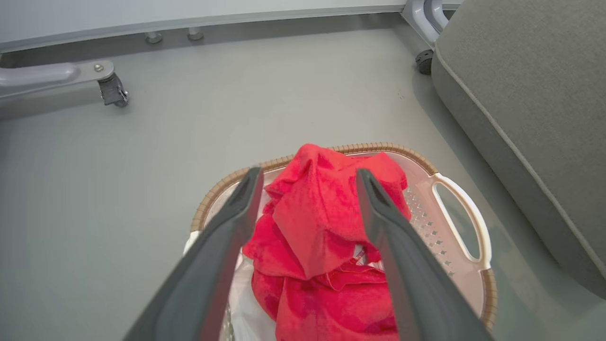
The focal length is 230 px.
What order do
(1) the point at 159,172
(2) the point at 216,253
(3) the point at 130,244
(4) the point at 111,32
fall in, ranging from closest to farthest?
(2) the point at 216,253
(3) the point at 130,244
(1) the point at 159,172
(4) the point at 111,32

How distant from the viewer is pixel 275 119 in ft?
1.589

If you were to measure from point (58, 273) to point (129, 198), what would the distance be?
0.138 metres

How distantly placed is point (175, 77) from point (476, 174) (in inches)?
26.90

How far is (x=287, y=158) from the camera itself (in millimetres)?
274

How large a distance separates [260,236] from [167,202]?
0.223 m

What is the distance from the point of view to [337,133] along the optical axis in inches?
19.18

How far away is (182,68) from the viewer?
0.517 meters

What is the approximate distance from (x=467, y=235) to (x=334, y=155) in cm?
34.5

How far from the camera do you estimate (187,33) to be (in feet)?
1.872

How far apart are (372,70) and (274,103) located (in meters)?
0.278

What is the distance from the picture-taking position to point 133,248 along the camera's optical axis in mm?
344

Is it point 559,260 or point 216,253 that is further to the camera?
point 559,260

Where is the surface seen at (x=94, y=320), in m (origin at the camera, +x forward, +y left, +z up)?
(0.297, 0.286, -0.215)

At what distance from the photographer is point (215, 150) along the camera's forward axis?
0.435 metres

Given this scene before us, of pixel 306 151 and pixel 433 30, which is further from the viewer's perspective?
pixel 433 30

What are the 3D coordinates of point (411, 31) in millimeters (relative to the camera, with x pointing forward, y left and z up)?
(698, -331, 404)

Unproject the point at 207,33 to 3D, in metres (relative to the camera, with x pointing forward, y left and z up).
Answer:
(0.582, 0.244, 0.332)

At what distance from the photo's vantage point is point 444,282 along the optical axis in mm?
58

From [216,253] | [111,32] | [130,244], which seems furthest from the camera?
[111,32]

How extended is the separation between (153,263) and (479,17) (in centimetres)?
65.9

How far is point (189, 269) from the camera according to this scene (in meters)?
0.062

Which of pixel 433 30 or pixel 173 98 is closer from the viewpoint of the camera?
pixel 173 98
